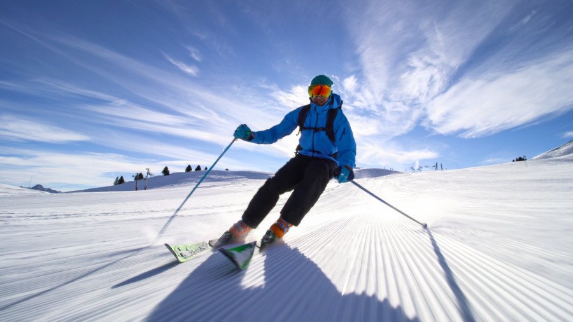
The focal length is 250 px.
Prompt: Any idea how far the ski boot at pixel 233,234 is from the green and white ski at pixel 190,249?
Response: 0.38 m

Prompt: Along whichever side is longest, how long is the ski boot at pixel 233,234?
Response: 0.35 m

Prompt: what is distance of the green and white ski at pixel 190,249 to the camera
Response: 1.93 m

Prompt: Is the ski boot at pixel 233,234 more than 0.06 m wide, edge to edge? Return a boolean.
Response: true

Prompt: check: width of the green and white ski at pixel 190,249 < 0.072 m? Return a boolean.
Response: false

